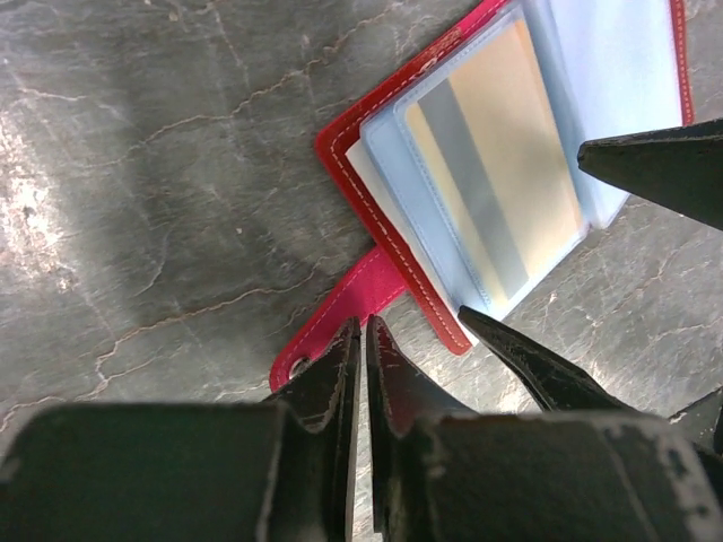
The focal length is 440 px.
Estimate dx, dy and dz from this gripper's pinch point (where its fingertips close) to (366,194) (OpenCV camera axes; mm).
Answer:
(2, -44, -12)

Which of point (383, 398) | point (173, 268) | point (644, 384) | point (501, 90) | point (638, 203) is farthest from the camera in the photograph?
point (644, 384)

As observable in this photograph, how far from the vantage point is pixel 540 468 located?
0.103 feet

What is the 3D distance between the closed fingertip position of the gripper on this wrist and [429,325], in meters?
0.034

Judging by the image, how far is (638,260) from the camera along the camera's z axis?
0.226 m

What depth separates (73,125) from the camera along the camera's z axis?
10.1 cm

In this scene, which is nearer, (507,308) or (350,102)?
(350,102)

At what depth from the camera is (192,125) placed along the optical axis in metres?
0.113

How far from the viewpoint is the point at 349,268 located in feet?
0.483

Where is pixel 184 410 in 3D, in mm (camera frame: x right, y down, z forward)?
(-14, 11, 35)

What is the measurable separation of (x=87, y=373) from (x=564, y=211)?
17.1 cm

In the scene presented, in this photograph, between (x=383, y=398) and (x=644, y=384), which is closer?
(x=383, y=398)

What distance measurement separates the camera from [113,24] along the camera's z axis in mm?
99

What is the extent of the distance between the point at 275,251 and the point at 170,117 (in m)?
0.045

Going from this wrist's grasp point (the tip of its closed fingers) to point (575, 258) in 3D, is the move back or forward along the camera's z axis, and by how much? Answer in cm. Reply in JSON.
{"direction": "forward", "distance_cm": 5.2}

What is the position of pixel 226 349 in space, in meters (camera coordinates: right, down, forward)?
(-0.044, 0.024, 0.136)

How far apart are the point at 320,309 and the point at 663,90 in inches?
6.52

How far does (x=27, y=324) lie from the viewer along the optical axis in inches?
4.29

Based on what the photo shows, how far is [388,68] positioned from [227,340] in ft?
0.313

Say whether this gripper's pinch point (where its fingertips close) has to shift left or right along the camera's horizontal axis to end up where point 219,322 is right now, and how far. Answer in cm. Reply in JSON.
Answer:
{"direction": "left", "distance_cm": 4.2}

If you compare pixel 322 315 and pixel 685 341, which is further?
pixel 685 341

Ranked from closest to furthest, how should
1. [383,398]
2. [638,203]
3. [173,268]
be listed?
[383,398] < [173,268] < [638,203]

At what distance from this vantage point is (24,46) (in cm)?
9.3

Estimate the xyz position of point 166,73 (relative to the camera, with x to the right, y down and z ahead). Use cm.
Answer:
(-4.9, -4.8, 10.7)

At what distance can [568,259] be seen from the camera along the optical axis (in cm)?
19.9
